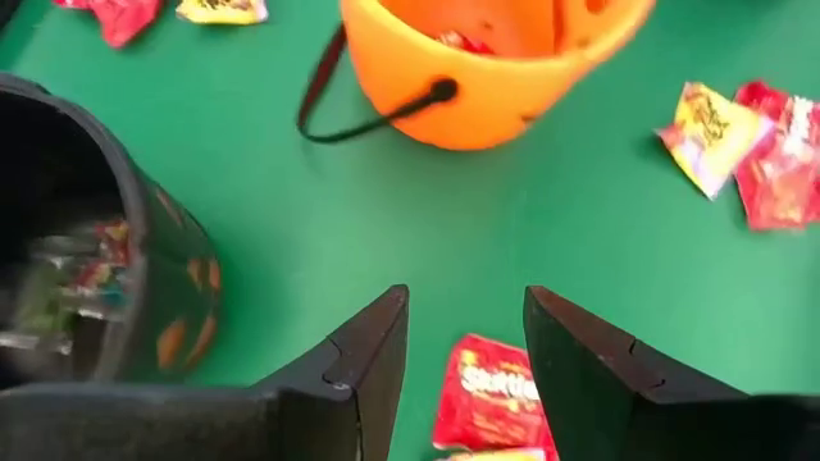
| gripper opening for the yellow candy packet at pixel 715,132 (metres) | 0.066 |
